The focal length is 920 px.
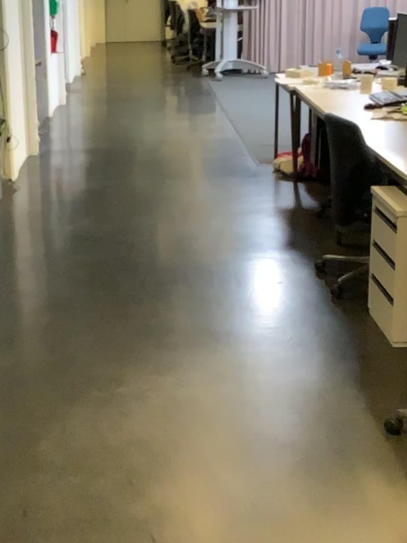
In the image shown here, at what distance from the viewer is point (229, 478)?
3051mm

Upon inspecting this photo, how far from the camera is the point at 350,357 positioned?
157 inches

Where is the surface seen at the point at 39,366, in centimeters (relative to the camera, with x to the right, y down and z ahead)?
(-68, 39, 383)

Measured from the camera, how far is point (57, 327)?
167 inches

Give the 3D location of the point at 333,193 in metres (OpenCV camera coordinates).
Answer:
(0.70, -0.42, 5.03)

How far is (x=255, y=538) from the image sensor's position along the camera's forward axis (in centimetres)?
275

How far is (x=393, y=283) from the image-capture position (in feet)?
12.9

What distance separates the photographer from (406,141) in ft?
14.8

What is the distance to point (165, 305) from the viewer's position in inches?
178

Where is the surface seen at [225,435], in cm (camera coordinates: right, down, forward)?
(7, 57, 332)

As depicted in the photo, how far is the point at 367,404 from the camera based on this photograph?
11.7 feet

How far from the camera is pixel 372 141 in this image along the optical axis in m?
4.37
